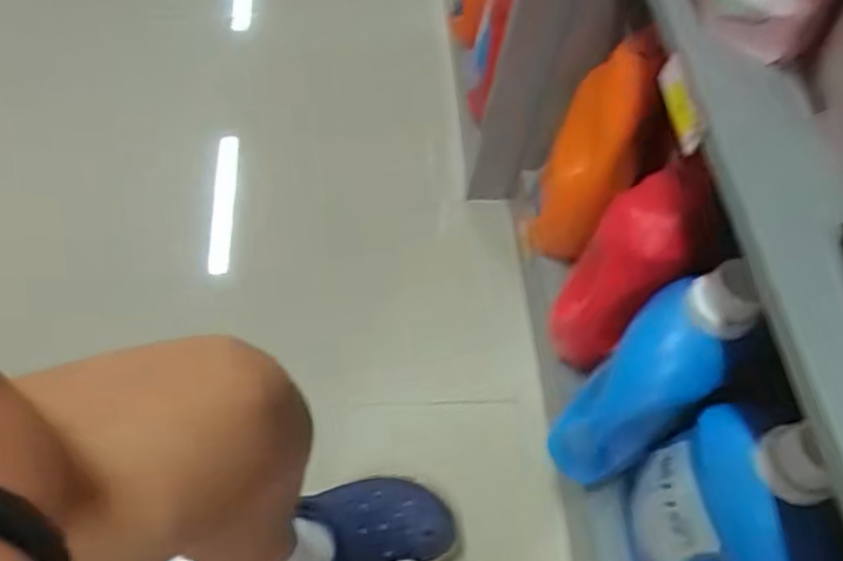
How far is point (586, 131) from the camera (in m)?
0.824
